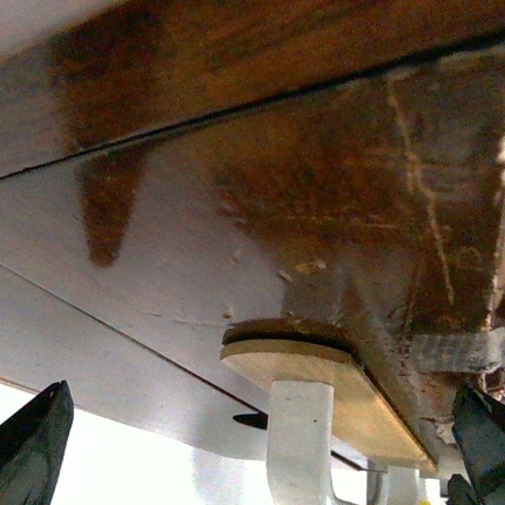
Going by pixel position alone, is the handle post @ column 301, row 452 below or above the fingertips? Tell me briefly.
The handle post @ column 301, row 452 appears below the fingertips in the picture.

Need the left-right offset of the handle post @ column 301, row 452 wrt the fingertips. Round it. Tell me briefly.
Should be 0.01 meters right.

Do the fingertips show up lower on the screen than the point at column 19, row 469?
No.

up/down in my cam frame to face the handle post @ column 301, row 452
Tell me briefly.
Looks like down.

